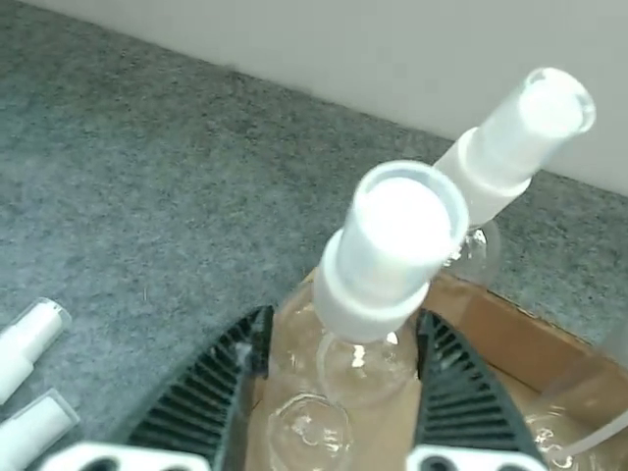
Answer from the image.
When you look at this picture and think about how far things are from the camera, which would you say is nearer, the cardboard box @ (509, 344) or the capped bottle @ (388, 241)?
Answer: The capped bottle.
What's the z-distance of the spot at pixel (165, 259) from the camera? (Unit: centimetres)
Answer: Roughly 23.2 centimetres.
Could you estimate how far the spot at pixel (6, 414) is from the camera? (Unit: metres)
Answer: Roughly 0.176 metres.
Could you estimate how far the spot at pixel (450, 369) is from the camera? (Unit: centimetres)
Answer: Roughly 9.7 centimetres.
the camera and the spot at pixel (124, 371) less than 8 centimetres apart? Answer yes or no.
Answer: No.
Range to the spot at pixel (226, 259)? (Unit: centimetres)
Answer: Roughly 23.6 centimetres.
